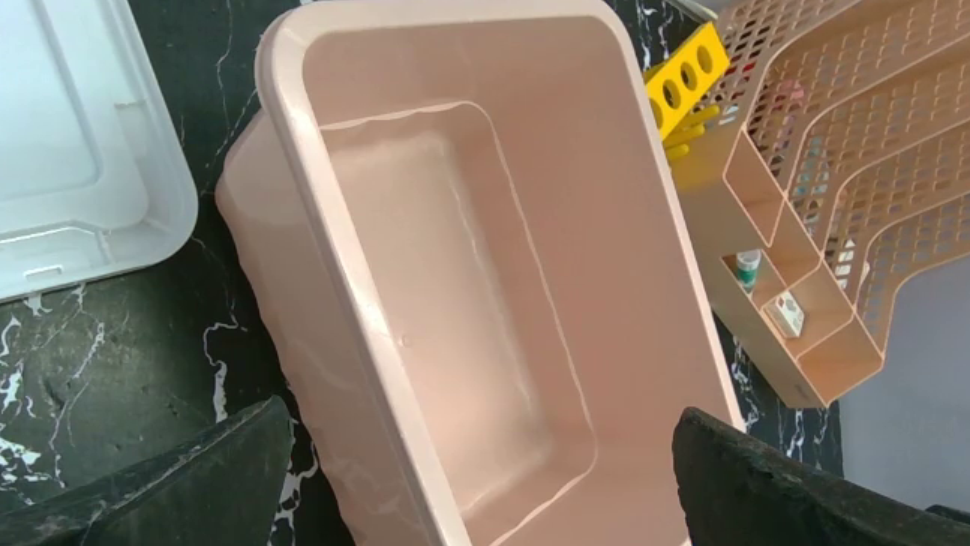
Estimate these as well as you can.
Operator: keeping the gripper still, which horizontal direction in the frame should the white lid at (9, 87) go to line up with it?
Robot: right
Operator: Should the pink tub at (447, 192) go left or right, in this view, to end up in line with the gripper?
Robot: right
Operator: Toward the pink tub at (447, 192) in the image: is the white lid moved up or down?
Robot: down
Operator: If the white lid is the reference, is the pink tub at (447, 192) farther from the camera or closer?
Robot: farther
